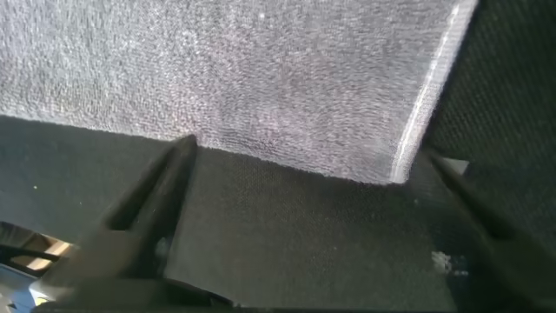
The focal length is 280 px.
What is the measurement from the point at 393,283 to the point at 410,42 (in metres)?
0.144

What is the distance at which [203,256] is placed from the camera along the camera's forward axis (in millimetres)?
227

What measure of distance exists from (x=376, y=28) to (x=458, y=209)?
0.222 feet

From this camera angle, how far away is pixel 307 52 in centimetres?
11.4

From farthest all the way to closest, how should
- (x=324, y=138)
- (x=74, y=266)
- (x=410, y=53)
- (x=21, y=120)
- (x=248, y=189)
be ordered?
(x=21, y=120) > (x=248, y=189) > (x=324, y=138) > (x=410, y=53) > (x=74, y=266)

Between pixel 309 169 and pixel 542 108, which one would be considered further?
pixel 309 169

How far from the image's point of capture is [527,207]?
0.123 meters

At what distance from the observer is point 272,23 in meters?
0.112

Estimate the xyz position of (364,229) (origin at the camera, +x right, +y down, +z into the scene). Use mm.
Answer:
(50, 39, 160)

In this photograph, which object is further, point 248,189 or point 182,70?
point 248,189

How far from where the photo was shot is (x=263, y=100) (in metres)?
0.132

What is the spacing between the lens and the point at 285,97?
0.417 feet

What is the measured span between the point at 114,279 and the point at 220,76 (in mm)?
96

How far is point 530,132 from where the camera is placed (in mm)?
107

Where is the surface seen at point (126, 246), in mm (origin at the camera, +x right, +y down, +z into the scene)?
(-38, 22, 72)

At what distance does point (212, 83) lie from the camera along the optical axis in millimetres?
136

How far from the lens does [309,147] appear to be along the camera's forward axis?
0.137m

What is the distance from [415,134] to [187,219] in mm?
164

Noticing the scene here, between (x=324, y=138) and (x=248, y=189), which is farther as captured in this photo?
(x=248, y=189)

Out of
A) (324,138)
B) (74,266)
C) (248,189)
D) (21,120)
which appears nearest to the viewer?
(74,266)

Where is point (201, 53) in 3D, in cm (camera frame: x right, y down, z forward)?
(-3.4, -4.9, 12.9)

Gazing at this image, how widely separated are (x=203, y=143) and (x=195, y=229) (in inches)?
3.22

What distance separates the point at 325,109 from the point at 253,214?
90mm
